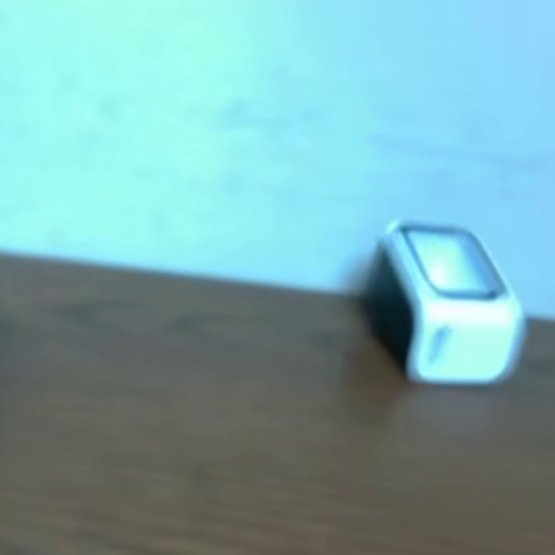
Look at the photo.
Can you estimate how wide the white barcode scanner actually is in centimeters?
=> Best guess: 13.0 centimeters.
